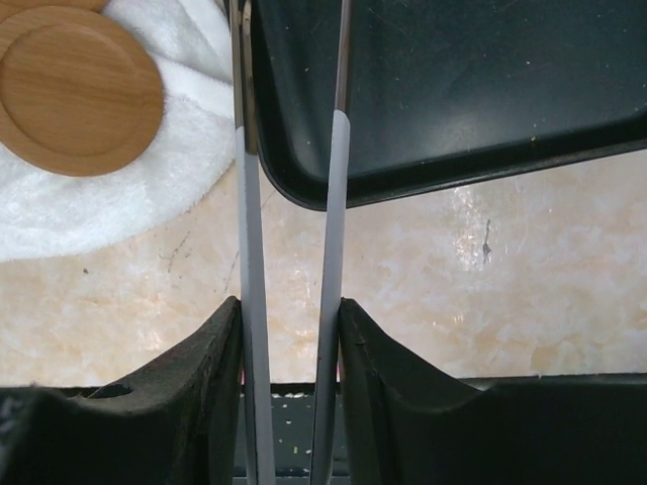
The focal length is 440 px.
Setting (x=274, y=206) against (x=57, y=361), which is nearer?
(x=274, y=206)

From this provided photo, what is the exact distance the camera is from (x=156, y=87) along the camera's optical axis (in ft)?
0.809

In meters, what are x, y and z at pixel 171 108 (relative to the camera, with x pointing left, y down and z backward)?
(0.089, -0.078, -0.252)

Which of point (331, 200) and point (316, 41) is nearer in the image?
point (331, 200)

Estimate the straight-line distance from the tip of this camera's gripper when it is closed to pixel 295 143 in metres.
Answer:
0.141

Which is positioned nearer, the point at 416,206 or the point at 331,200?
the point at 331,200

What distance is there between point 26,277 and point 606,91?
385 mm

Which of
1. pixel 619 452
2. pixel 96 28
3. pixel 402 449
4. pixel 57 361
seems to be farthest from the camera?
pixel 57 361

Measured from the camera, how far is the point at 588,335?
0.902 feet

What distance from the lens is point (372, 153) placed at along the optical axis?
10.31 inches

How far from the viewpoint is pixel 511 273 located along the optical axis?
271 mm

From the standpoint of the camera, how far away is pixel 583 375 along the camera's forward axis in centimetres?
28.0

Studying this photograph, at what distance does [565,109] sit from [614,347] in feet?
0.489

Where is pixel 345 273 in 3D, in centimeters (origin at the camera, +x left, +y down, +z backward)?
(-1.3, 2.0, -27.9)

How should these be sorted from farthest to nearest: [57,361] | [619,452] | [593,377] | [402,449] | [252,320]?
1. [57,361]
2. [593,377]
3. [252,320]
4. [402,449]
5. [619,452]

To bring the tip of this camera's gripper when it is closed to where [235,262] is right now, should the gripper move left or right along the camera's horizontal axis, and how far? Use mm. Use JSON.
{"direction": "left", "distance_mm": 48}

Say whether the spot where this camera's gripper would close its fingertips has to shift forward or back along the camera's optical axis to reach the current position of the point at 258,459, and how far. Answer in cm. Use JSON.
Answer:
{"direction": "back", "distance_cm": 2.9}

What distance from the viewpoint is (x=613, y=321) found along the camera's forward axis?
272 millimetres

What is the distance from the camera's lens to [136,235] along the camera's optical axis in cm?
28.4

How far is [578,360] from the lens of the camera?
0.278m

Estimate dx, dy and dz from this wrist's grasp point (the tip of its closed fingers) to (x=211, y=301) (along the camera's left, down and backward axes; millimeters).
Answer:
(65, 18, -141)

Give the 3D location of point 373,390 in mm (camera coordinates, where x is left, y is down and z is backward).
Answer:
(-9, 26, -78)

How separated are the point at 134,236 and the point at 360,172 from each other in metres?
0.153

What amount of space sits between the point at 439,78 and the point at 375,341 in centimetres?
19.7

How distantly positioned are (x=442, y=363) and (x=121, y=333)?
0.219 meters

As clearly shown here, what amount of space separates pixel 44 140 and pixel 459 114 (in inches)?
8.96

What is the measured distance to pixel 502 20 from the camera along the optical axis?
0.245 metres
